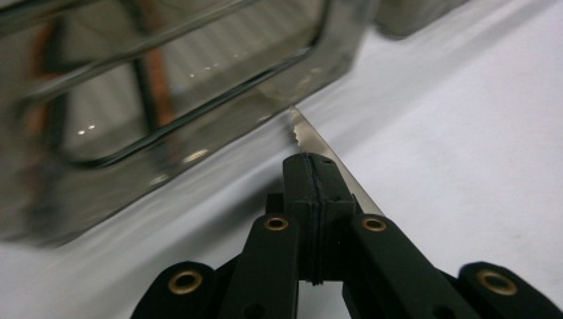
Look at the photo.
> Which one is farther, camera-wise: pixel column 205, row 286 or pixel column 195, row 148?
A. pixel column 195, row 148
B. pixel column 205, row 286
A.
> distance pixel column 489, row 169 and pixel column 503, row 204
15 mm.
> Looking at this photo, what's the depth of pixel column 85, row 146?
A. 536 mm
B. 118 mm
C. 1143 mm
D. 252 mm
B.
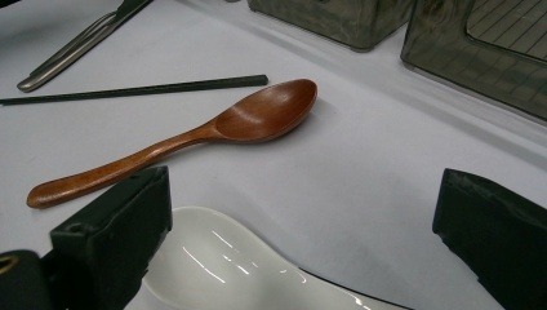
> Which one is farther, camera-wise: pixel column 250, row 184 or pixel column 29, row 268?
A. pixel column 250, row 184
B. pixel column 29, row 268
A.
> distance pixel column 463, row 82 and pixel column 250, row 184
A. 144 mm
B. 81 mm
A.
> Looking at this photo, what's the depth of pixel column 463, row 82?
A. 172 mm
B. 540 mm
C. 97 mm
D. 304 mm
A.
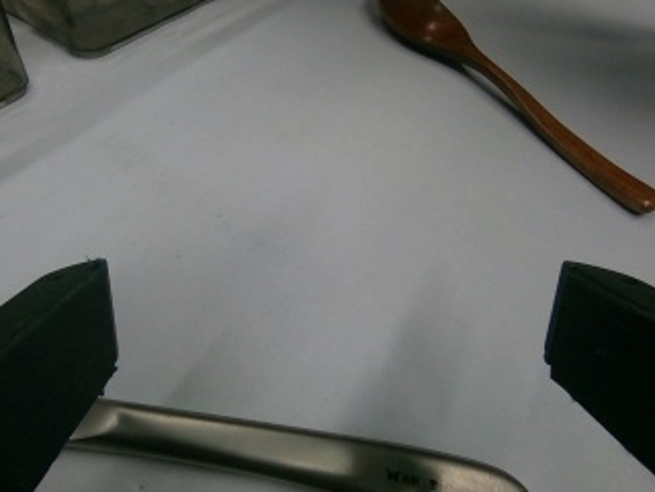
> Which one is farther, camera-wise: pixel column 504, row 257 or pixel column 129, row 253?
A. pixel column 504, row 257
B. pixel column 129, row 253
A.
> distance pixel column 39, row 335 and pixel column 504, row 257
A. 278 mm
B. 153 mm
B.
> Looking at this photo, what's the depth of pixel column 471, row 83?
A. 148 mm
B. 240 mm
B.
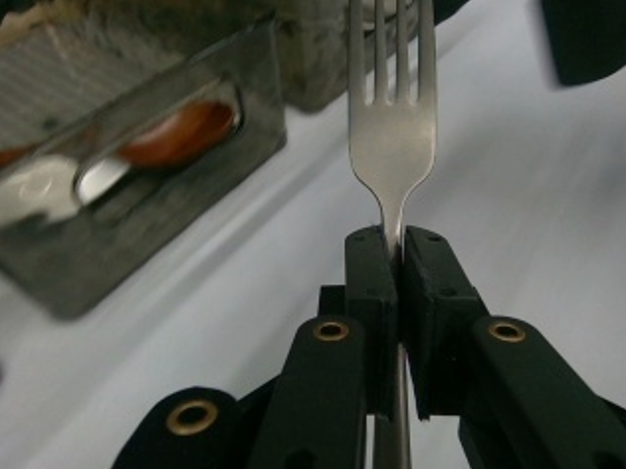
> Which one is farther, camera-wise: pixel column 141, row 272 or pixel column 137, row 113?
A. pixel column 141, row 272
B. pixel column 137, row 113
A.
> distance pixel column 411, row 264 and pixel column 137, row 113
A. 126 mm
B. 253 mm
A.
> Looking at this photo, what's the depth of pixel column 411, row 264?
A. 48 mm
B. 92 mm
B.
